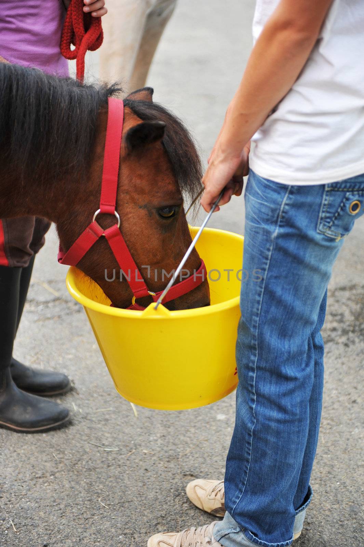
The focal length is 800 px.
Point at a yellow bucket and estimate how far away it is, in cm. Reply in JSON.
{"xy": [173, 337], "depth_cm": 148.6}
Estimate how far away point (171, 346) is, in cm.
149.9
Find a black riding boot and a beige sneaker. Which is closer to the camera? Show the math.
Black riding boot: at (28, 373), depth: about 205.5 cm
Beige sneaker: at (210, 497), depth: about 168.6 cm
Compare the depths: 168.6 < 205.5
Answer: beige sneaker
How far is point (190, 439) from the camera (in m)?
1.937
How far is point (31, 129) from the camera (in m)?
1.480
